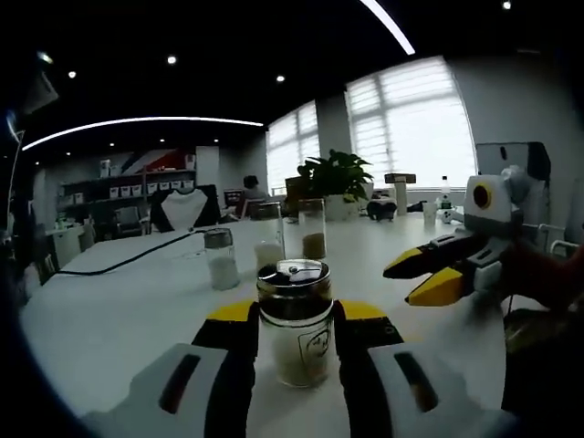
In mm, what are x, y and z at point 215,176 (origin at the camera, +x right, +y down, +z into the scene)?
(-2251, -1125, 4835)

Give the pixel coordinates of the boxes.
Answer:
(123, 192)

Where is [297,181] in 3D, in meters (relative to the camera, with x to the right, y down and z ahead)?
(-0.001, -0.211, 1.095)

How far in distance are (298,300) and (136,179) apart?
5230 mm

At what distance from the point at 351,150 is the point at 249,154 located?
10.609ft

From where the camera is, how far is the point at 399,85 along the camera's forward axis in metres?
1.855

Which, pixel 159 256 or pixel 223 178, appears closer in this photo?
pixel 159 256

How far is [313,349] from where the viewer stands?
0.304ft

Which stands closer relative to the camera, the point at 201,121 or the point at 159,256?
the point at 159,256

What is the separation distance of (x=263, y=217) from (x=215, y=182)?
511.7 cm

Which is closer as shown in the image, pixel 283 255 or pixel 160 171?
pixel 283 255

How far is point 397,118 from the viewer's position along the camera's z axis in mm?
2014

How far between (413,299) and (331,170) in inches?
34.35

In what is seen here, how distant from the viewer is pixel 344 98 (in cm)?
251.6

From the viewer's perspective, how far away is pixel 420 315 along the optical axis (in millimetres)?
158

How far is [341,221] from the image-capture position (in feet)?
2.989

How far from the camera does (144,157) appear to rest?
11.882ft

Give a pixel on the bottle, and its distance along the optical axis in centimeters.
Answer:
[294, 321], 9.0 centimeters

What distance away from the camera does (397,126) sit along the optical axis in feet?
6.701
